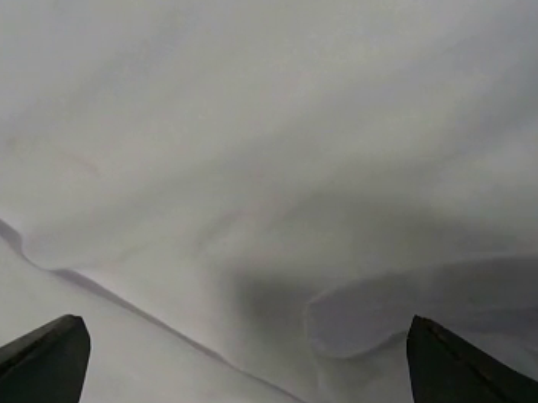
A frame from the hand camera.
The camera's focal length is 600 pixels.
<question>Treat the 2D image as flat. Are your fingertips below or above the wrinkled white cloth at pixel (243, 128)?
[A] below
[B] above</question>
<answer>[A] below</answer>
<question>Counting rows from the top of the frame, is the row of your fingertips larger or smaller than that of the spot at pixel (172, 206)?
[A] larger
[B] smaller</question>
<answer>[A] larger</answer>
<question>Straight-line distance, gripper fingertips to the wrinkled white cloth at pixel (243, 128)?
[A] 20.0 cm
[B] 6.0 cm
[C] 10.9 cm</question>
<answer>[B] 6.0 cm</answer>
